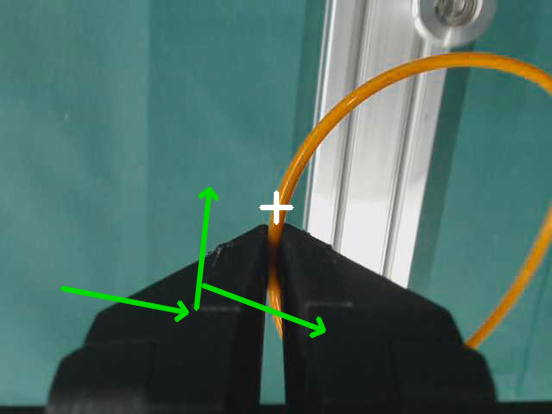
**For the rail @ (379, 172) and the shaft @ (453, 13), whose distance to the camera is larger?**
rail

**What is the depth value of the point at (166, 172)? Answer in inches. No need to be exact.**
12

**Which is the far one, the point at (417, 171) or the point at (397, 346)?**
point at (417, 171)

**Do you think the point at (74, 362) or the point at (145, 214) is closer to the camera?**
point at (74, 362)

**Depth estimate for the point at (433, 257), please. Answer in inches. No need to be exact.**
14

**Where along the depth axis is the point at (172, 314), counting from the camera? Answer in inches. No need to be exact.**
3

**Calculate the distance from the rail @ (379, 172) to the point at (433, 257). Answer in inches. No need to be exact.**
3

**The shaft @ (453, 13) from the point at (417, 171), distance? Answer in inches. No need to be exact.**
3

